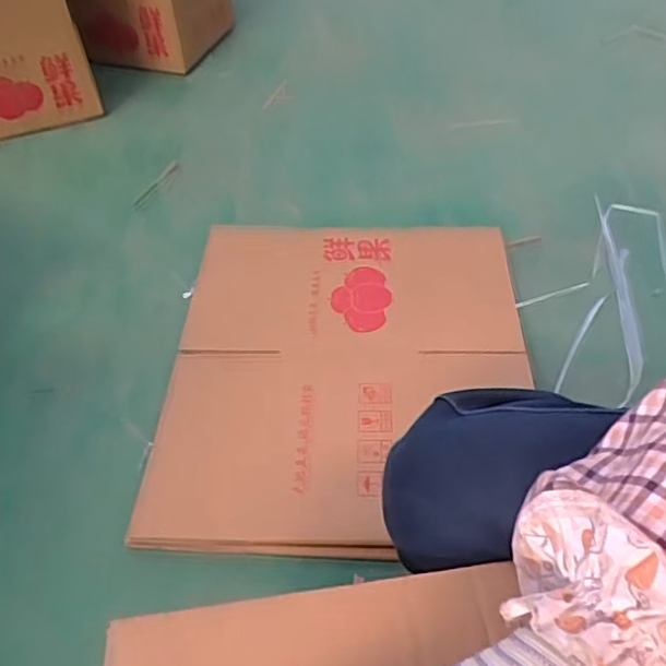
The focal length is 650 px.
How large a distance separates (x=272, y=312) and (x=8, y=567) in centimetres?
47.3

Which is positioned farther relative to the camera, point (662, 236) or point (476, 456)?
point (662, 236)

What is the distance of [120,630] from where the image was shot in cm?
37.4

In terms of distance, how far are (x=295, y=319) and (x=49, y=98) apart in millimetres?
806

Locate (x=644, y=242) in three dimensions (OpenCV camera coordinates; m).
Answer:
(0.525, -0.152, 1.095)

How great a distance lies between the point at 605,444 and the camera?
13.35 inches

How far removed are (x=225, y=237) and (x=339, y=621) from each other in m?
0.837

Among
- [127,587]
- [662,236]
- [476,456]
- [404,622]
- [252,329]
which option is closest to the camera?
[404,622]

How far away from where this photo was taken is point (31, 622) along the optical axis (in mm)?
727

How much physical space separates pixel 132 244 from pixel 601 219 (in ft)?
2.683

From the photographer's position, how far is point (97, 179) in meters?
1.235

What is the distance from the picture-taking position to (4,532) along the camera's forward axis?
30.62 inches

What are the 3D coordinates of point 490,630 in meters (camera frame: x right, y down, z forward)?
(0.088, 0.165, 0.361)

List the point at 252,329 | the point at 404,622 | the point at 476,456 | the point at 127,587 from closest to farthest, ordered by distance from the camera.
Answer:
the point at 404,622, the point at 476,456, the point at 127,587, the point at 252,329

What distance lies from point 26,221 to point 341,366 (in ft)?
2.228

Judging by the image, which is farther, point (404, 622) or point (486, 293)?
point (486, 293)

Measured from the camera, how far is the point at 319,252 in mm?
1065

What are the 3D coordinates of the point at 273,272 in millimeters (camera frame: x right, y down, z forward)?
(-95, -97, 1038)

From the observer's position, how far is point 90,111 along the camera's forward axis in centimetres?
139.3

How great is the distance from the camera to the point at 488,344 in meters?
0.924

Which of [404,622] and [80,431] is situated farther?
[80,431]

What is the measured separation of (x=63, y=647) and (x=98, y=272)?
0.596 meters

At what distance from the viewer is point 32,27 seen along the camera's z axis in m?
1.241
